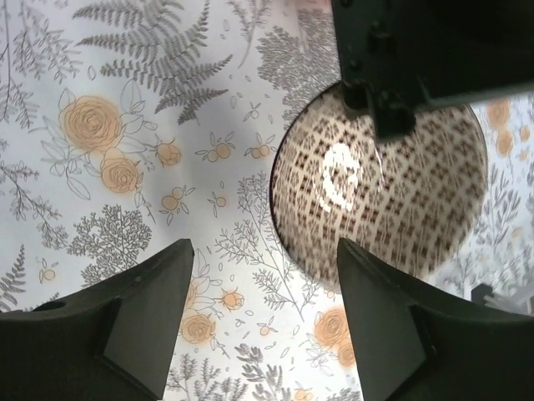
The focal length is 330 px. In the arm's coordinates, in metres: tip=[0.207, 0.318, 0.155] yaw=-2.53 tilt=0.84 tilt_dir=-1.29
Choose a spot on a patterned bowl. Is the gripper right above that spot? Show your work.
Patterned bowl: at (405, 198)
Going straight down, the gripper lands at: (210, 212)
Error right in the image ≈ 0.106 m
Error up in the image ≈ 0.017 m
Image right, in the arm's axes = (cos(yaw), sin(yaw)) = (cos(-2.53), sin(-2.53)) = (-0.819, -0.574)
Image up, in the arm's axes = (-sin(yaw), cos(yaw)) = (0.574, -0.819)
Move = error right × image right + error up × image up = 0.106 × (-0.819, -0.574) + 0.017 × (0.574, -0.819) = (-0.077, -0.075) m
New position = tip + move = (0.207, 0.318) + (-0.077, -0.075) = (0.130, 0.243) m
Length of the move = √((-0.077)² + (-0.075)²) = 0.107 m
Lined up (within 0.02 m)? 0.107 ≥ 0.02, so no
